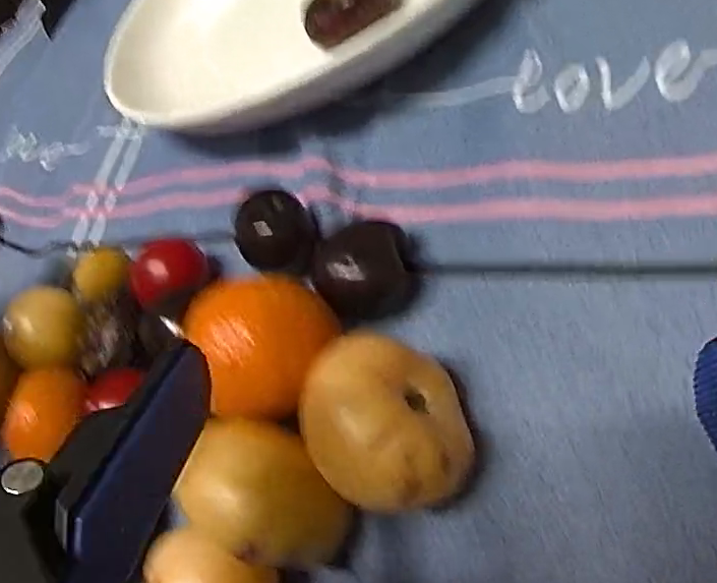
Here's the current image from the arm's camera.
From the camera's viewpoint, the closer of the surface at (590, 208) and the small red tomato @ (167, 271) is the surface at (590, 208).
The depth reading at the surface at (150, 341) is 202 millimeters.
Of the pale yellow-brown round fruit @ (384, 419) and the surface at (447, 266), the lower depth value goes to the pale yellow-brown round fruit @ (384, 419).
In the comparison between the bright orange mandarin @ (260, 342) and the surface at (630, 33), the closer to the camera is the bright orange mandarin @ (260, 342).
